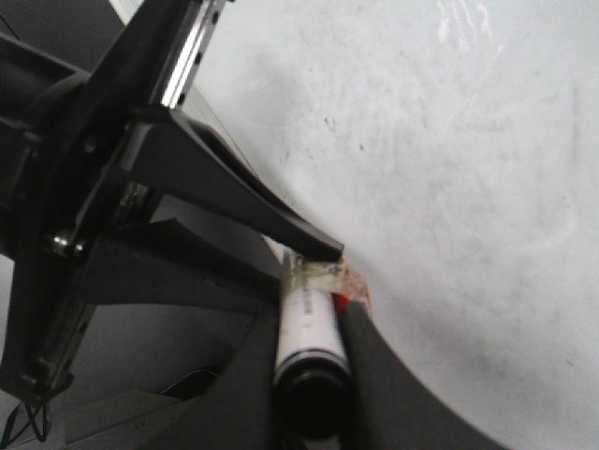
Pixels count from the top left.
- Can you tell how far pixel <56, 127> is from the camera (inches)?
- 5.4 inches.
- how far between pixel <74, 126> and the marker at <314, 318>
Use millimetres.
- 92 millimetres.
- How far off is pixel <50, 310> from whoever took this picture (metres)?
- 0.161 metres.
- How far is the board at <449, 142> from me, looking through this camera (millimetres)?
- 191 millimetres.
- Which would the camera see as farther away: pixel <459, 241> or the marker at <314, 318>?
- Pixel <459, 241>.
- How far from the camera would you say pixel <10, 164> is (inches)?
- 5.3 inches.
